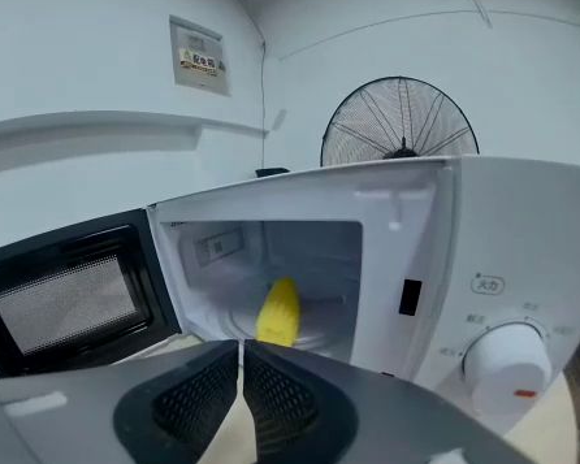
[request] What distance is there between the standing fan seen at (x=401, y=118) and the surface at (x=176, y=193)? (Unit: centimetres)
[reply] Roughly 123.7 centimetres in a straight line.
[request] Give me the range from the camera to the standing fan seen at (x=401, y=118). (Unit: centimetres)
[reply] Approximately 81.3 centimetres.
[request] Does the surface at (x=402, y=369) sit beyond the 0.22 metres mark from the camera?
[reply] Nope
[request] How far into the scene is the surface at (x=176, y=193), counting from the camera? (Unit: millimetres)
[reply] I'd estimate 1049 millimetres.
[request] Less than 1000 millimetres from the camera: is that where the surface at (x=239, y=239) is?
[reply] Yep
